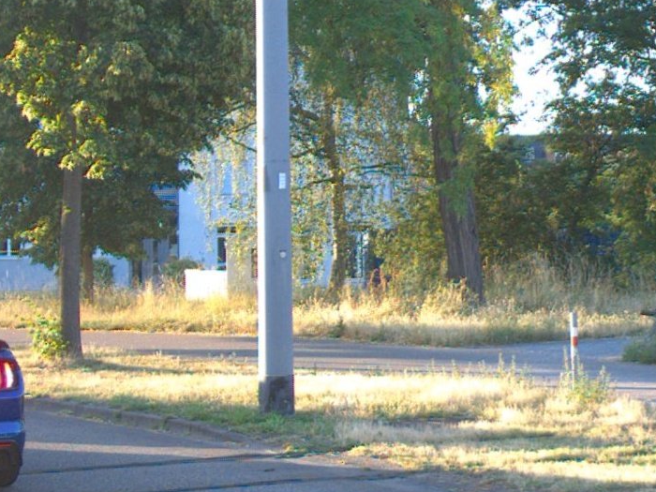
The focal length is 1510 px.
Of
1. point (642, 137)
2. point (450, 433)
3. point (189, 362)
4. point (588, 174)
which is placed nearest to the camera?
point (450, 433)

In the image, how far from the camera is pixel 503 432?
13460mm

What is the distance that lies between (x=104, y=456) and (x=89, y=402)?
384cm

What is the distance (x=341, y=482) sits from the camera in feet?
34.6

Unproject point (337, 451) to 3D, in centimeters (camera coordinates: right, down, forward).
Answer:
(9, 160, 1239)

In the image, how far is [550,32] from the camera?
34.3m

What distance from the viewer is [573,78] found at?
113ft

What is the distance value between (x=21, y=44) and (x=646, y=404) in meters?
9.11

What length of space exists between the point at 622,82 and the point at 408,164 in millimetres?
5974

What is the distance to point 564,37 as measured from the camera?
33.1 m

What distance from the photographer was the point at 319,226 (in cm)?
3846

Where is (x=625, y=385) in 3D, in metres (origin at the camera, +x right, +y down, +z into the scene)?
(3.52, 1.57, 17.69)

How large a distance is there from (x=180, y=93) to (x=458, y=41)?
287 inches

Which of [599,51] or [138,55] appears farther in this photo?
[599,51]

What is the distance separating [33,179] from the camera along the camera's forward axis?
3361 cm

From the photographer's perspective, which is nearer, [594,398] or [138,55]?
[594,398]

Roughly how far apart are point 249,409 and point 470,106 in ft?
41.3

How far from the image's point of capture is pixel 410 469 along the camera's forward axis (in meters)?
11.3

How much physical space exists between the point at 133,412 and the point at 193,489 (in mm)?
4955

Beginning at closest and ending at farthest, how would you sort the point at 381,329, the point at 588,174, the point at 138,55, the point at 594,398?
1. the point at 594,398
2. the point at 138,55
3. the point at 381,329
4. the point at 588,174

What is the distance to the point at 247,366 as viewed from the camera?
69.1 feet

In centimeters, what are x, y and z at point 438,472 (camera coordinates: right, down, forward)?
(81, 157, 1099)
